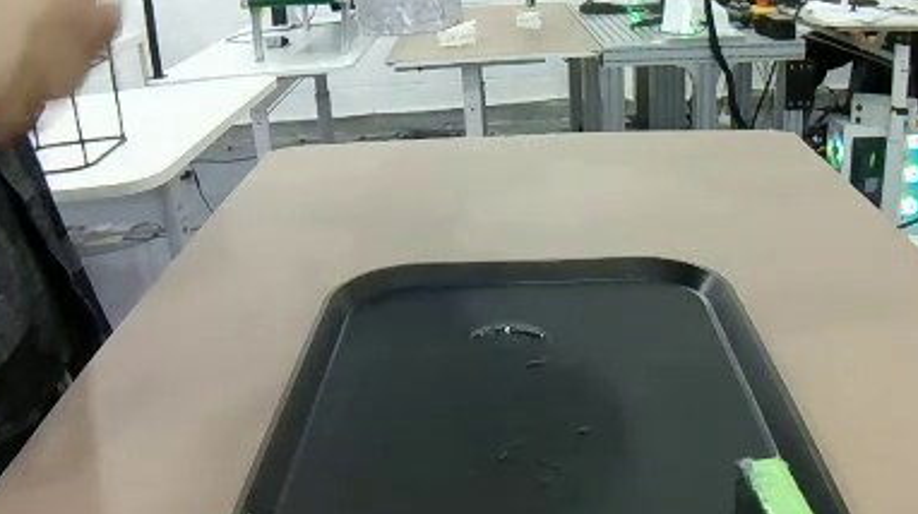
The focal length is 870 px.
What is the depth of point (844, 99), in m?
2.584
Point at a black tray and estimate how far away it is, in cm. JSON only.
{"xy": [503, 450], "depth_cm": 42.6}
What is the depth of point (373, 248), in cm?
67.2
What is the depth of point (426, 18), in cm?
43.6
